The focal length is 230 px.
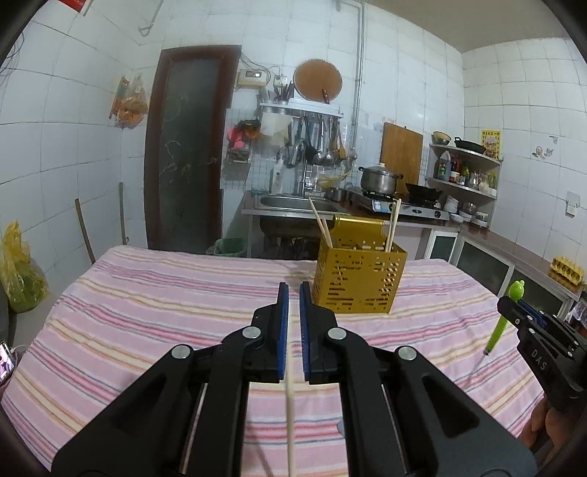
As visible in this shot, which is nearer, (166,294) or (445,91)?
(166,294)

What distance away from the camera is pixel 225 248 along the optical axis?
5.051ft

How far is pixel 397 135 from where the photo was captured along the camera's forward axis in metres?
1.624

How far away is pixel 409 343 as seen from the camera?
0.314 metres

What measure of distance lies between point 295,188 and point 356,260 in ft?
4.256

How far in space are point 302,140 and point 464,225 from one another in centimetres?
148.6

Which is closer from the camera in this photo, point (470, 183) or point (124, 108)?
point (124, 108)

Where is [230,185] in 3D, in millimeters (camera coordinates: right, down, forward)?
(-457, -347, 1576)

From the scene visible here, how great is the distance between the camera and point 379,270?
0.375 meters

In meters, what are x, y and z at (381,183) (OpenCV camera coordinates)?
(0.552, -0.315, 1.329)

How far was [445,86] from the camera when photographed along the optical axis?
5.061 ft

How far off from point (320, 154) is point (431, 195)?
86.2cm

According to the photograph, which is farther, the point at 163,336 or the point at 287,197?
the point at 287,197

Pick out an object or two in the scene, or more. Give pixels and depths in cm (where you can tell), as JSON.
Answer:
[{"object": "gold perforated utensil holder", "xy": [358, 281], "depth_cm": 37.9}, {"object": "chopstick", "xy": [290, 404]}]

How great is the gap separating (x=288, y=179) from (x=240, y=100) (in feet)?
2.249

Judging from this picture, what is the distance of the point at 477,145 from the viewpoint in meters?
1.355

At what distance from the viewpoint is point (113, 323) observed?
0.254 metres

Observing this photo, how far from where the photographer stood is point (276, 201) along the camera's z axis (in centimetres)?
134.9
